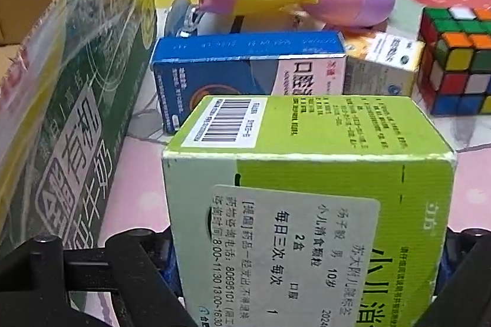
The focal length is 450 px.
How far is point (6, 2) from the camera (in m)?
0.306
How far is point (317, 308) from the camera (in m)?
0.107
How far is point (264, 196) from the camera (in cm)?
10.2
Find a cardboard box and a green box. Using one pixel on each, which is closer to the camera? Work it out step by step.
Cardboard box: at (5, 47), depth: about 32.7 cm
Green box: at (309, 210), depth: about 10.3 cm
Compare the depths: 10.3 < 32.7
Answer: green box
